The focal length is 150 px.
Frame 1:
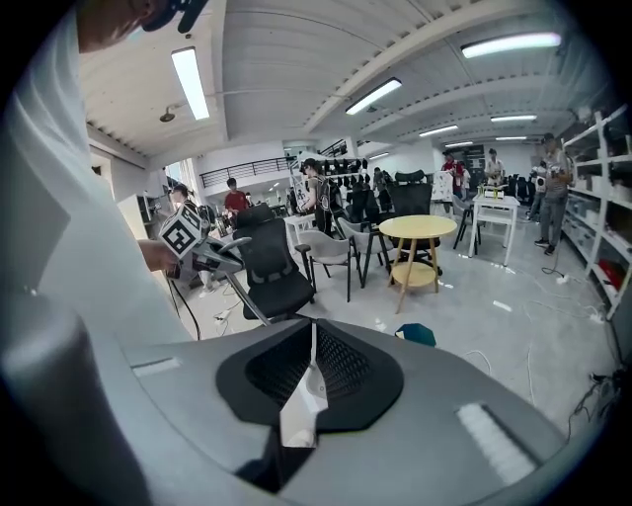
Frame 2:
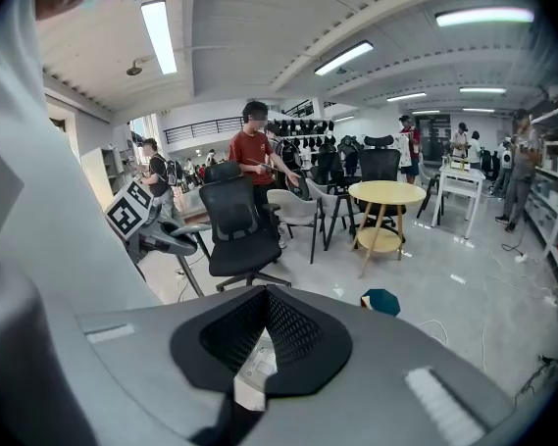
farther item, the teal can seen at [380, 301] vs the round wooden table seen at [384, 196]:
the round wooden table
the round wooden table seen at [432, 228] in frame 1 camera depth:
0.87 meters
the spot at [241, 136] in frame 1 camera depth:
2.55 meters
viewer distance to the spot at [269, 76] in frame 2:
2.35 meters
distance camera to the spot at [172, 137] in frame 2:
5.64 meters
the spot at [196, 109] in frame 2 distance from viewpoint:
5.41 meters
